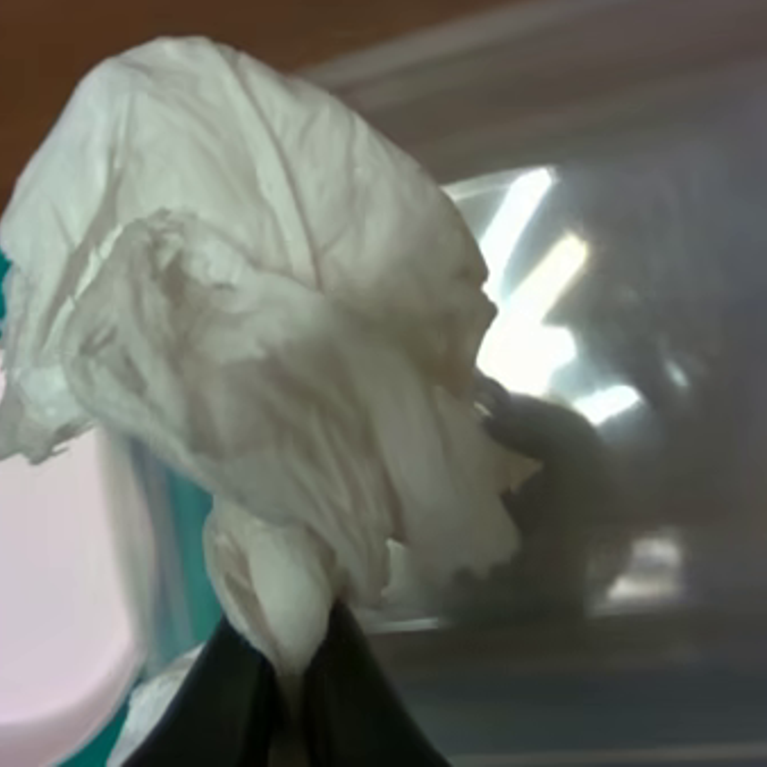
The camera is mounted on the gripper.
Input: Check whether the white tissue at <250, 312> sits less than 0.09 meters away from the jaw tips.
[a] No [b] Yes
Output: b
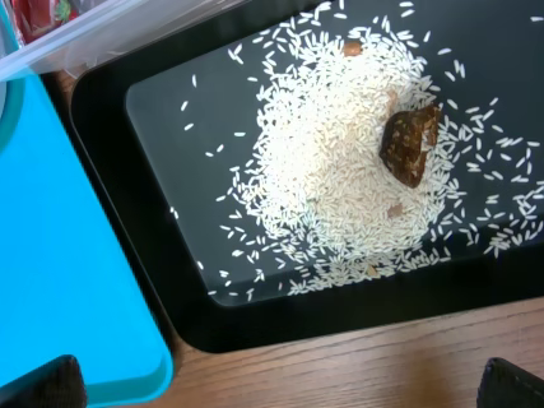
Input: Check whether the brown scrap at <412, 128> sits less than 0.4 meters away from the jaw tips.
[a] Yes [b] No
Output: a
